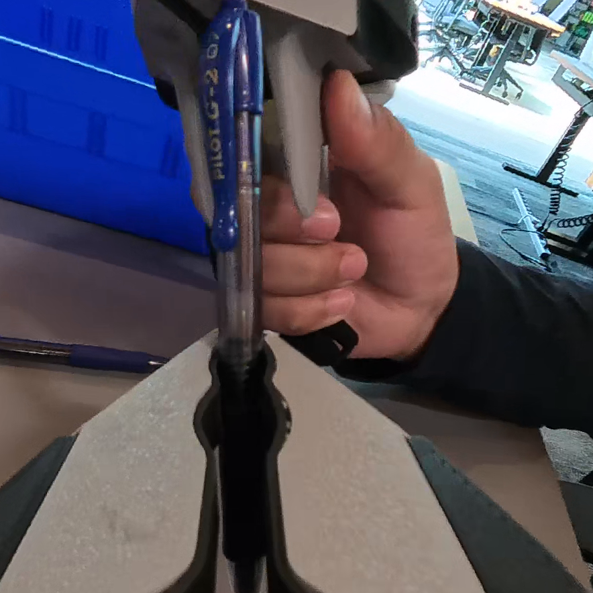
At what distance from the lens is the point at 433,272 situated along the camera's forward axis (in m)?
0.253

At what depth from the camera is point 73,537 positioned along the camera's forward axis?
6.9cm

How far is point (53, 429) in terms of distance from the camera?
22.8 centimetres

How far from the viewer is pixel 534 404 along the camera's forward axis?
0.339 metres

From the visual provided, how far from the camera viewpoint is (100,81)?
0.318 m

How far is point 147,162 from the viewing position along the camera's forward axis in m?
0.347

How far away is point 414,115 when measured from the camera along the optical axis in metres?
4.619

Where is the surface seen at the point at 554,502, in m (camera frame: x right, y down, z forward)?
(0.144, 0.118, 0.304)

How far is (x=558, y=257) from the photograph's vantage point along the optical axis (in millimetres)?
3045

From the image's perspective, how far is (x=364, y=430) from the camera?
0.312ft
